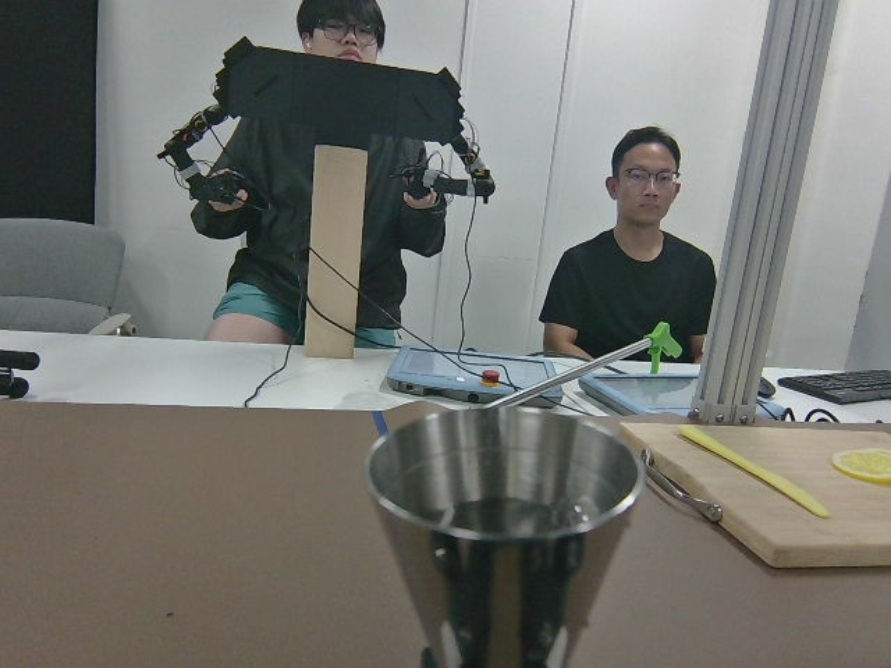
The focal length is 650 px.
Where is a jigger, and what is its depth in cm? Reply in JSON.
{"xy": [524, 574], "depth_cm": 18.9}
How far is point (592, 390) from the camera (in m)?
1.149
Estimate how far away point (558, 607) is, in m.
0.200
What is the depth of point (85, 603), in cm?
33.1
